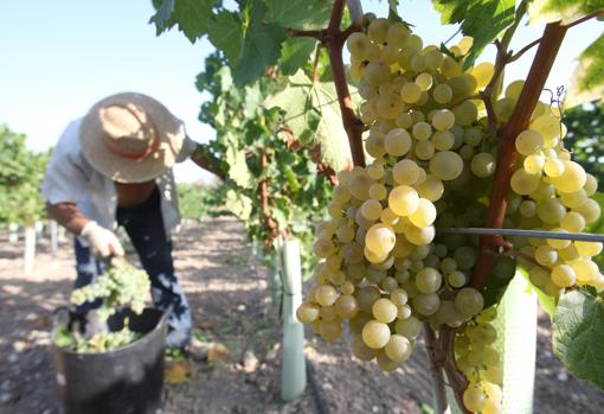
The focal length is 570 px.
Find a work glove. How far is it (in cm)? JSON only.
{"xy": [101, 241], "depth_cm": 201.8}
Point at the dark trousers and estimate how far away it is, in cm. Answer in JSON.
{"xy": [151, 261], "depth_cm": 253.9}
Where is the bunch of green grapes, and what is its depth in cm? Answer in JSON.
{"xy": [116, 290], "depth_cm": 201.1}
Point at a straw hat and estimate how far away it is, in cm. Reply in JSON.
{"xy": [130, 138], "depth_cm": 195.9}
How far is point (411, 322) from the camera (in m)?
0.795
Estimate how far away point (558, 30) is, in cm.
75.0
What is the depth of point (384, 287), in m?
0.799
